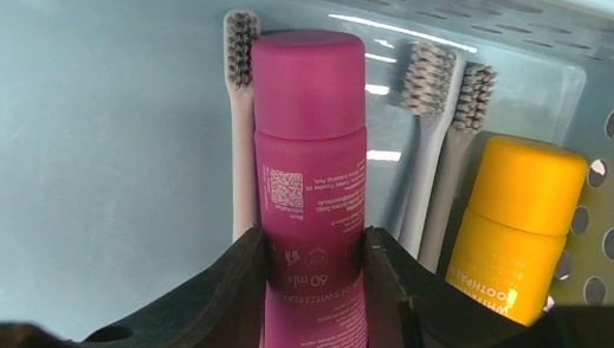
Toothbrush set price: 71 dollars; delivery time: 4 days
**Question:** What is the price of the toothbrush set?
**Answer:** 71 dollars

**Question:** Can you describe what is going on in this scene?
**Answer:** Dark gripper fingers are closed around a magenta tube with printed text and a square code on it. Around it are three toothbrushes and a yellow-orange tube, lying in a pale container with holes along one side.

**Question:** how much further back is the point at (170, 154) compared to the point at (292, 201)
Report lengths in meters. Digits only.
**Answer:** 0.025

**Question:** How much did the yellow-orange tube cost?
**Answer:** I can't tell from the photo what the yellow-orange tube cost.

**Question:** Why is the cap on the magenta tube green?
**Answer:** The cap on the magenta tube isn't green; it is magenta like the rest of the tube.

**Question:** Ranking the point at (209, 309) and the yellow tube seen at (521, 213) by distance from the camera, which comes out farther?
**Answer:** yellow tube seen at (521, 213)

